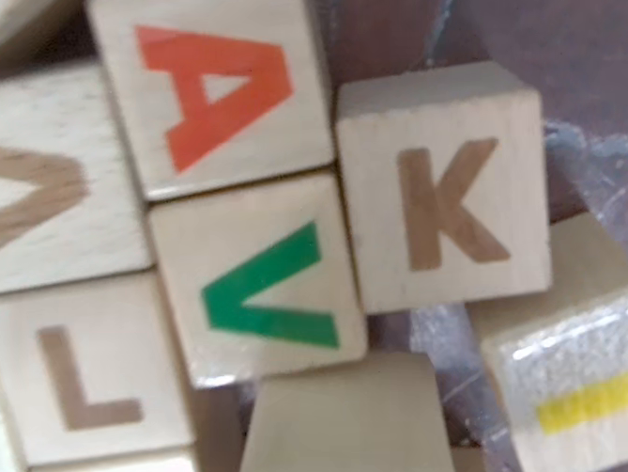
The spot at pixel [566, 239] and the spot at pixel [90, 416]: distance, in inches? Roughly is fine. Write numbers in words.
three inches
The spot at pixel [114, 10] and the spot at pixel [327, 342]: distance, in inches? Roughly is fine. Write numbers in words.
two inches
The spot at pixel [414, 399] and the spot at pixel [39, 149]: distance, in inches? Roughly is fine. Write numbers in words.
three inches
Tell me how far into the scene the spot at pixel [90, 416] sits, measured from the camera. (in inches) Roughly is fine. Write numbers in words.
four inches
